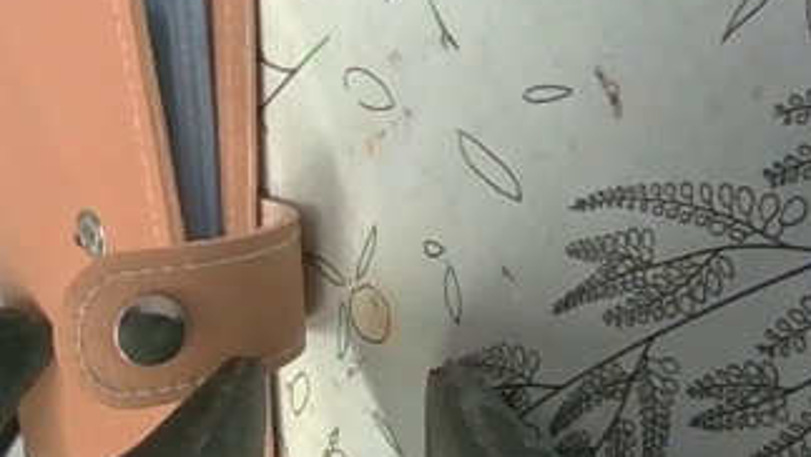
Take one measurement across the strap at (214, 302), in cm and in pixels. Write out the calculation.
Real size ≈ 3.8 cm
Edges: (57, 357), (302, 272)
Apparent size = √((302 - 57)² + (357 - 272)²) = 259 px
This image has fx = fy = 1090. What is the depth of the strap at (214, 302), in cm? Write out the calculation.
Depth = focal length × real size / apparent size = 1090 × 3.8 / 259 = 16.0 cm
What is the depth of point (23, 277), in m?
0.212
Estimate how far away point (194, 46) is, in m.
0.174
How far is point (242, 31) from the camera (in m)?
0.173
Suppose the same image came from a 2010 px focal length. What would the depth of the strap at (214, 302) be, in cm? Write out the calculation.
Depth = focal length × real size / apparent size = 2010 × 3.8 / 259 = 29.5 cm
